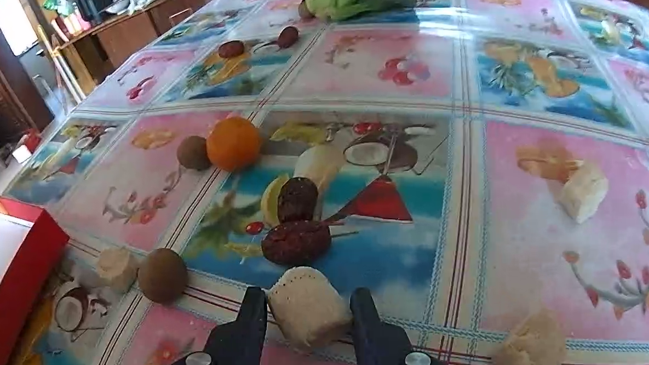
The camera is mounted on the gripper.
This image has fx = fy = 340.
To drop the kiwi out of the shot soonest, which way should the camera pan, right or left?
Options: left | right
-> right
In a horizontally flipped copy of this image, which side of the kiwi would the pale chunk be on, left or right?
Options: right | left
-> left
